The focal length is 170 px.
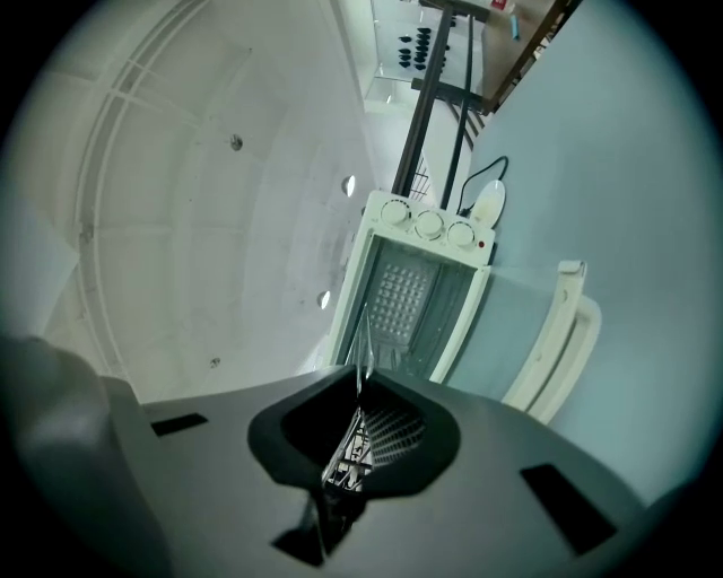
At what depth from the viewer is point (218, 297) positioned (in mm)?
2458

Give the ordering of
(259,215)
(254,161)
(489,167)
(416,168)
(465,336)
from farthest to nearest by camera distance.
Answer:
(259,215), (254,161), (416,168), (489,167), (465,336)

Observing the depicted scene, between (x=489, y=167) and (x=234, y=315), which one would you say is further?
(x=234, y=315)

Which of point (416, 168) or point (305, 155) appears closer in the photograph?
point (416, 168)

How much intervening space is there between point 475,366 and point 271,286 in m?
4.177

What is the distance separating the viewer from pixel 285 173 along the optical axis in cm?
296.1

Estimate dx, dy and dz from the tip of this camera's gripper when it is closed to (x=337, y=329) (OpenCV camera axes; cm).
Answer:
(-4.4, 2.9, 22.1)

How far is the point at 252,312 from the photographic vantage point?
331.1cm

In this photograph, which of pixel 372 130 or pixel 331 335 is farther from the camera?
pixel 372 130

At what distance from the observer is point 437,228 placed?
26.3cm

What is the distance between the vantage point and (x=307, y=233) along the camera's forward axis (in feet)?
14.042

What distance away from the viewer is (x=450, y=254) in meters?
0.282

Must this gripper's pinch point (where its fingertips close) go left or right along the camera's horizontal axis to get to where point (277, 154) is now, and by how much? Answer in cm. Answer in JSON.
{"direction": "left", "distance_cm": 162.7}

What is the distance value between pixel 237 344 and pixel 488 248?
4.142 metres

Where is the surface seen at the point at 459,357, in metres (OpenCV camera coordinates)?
(0.191, 0.140, 0.300)

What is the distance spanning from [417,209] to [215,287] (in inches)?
130.61

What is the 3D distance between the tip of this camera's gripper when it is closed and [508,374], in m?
0.217

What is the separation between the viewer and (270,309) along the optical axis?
3.817m

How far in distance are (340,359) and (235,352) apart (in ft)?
12.635

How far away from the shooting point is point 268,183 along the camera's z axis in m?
2.723

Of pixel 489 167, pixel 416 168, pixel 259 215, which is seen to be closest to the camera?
pixel 489 167

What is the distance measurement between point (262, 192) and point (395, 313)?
136.51 inches

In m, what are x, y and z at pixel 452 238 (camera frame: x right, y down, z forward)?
(0.154, -0.084, 0.270)

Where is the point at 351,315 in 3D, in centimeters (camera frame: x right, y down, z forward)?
(-2.2, 5.6, 33.3)

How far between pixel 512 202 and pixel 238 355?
168.16 inches

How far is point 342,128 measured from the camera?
291.0cm

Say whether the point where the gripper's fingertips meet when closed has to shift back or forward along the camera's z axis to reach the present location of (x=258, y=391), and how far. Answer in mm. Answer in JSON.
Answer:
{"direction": "back", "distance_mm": 42}
